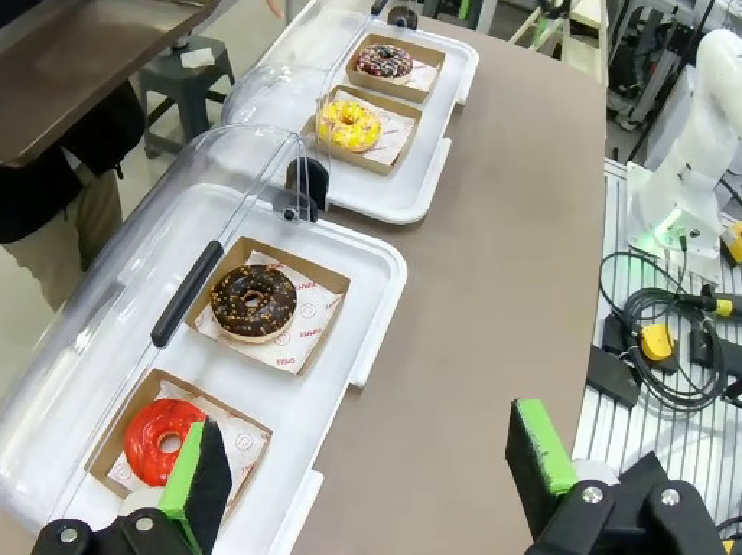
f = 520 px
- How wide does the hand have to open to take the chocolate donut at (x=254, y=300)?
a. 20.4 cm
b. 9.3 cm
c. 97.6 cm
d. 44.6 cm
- b
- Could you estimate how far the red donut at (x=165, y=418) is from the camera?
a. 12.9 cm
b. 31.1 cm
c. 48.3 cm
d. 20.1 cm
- c
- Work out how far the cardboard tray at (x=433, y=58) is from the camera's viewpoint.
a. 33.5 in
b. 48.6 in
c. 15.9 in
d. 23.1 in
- a
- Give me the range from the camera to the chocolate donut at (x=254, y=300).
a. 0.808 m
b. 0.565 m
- b
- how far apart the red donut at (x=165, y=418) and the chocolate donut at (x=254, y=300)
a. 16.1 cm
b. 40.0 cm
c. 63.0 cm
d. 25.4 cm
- a
